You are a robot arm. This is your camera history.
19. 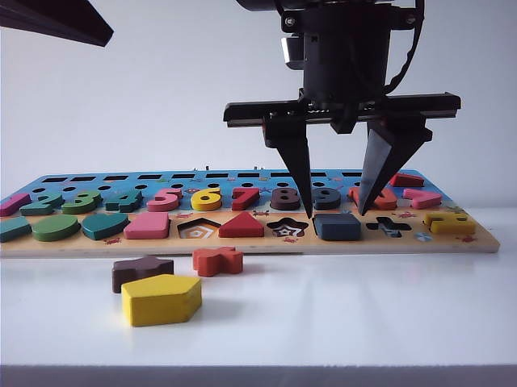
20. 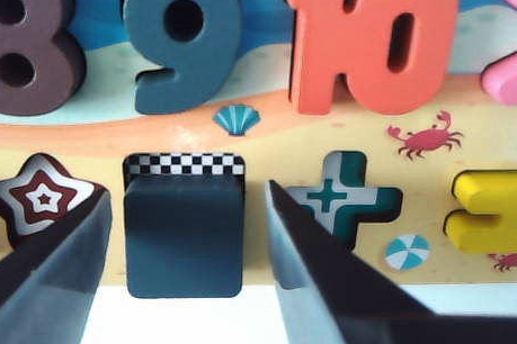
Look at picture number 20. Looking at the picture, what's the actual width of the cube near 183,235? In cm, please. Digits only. 3.2
